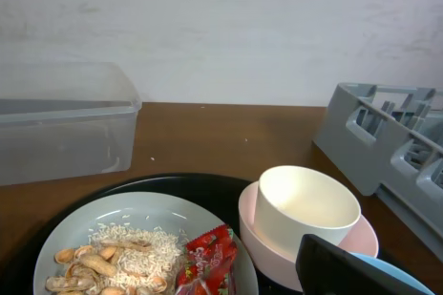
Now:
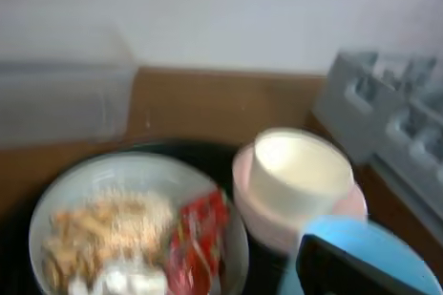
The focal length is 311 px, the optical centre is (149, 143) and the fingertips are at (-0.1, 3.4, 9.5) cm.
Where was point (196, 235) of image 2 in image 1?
[203, 273]
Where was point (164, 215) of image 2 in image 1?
[170, 252]
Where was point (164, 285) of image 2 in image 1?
out of view
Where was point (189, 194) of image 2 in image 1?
[195, 230]
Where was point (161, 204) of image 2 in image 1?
[167, 241]
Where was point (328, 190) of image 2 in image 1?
[338, 224]
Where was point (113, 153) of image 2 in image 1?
[118, 188]
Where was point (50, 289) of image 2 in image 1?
out of view
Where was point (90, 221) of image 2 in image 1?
[95, 259]
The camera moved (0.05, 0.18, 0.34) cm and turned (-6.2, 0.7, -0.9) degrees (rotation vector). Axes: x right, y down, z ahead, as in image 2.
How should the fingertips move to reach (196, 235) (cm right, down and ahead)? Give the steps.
Match in image 1: (203, 273)
Lens distortion: small
With the camera's turn undone = (203, 273) rotated by (6.2, -0.7, 0.9) degrees = (195, 236)
Parallax in x = 195 − 196 = -1 px, too small to triangulate
Depth by eye ≈ 24.8 cm
Right of the camera = (x − centre x) × depth / focal length = (196 − 149) × 24.8 / 311 = 3.7 cm
Down from the camera = (y − centre y) × depth / focal length = (235 − 143) × 24.8 / 311 = 7.3 cm
From the fingertips = (right, down, depth) − fingertips = (3.7, 7.3, 24.8) − (-0.1, 3.4, 9.5) = (3.8, 3.9, 15.3) cm
Between the fingers? no
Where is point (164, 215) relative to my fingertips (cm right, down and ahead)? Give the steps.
Match in image 1: (170, 252)
Lens distortion: small
With the camera's turn undone = (170, 252) rotated by (6.2, -0.7, 0.9) degrees = (164, 216)
Parallax in y = 216 − 215 = 1 px, too small to triangulate
Depth by eye ≈ 29.4 cm
Right of the camera = (x − centre x) × depth / focal length = (164 − 149) × 29.4 / 311 = 1.4 cm
Down from the camera = (y − centre y) × depth / focal length = (215 − 143) × 29.4 / 311 = 6.8 cm
From the fingertips = (right, down, depth) − fingertips = (1.4, 6.8, 29.4) − (-0.1, 3.4, 9.5) = (1.5, 3.4, 19.9) cm
Between the fingers? no
